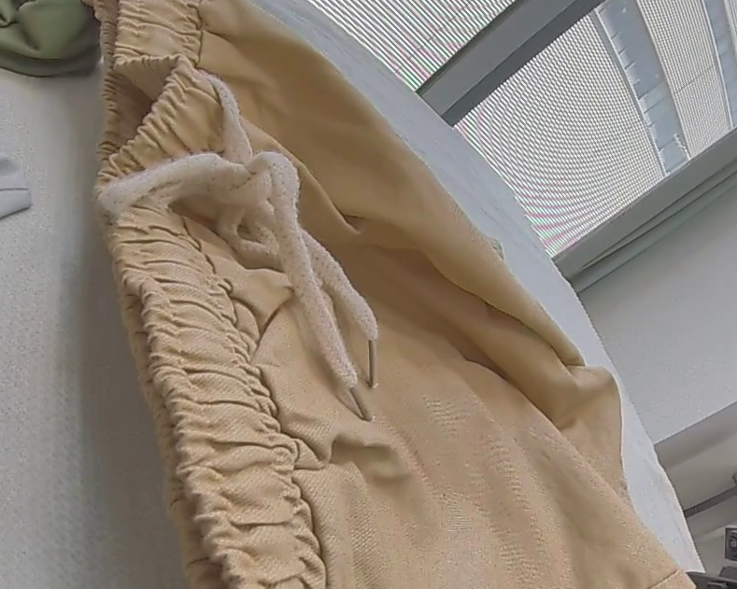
sensor-to-surface at (502,337) distance (cm) = 26.6
the surface at (672,443) or the surface at (206,242) nearer camera = surface at (206,242)
the surface at (26,506) observed depth (cm) = 7.4
Distance (the surface at (502,337), the surface at (672,443)) (cm) = 209.6
depth reading for the surface at (136,323) (cm) = 9.9
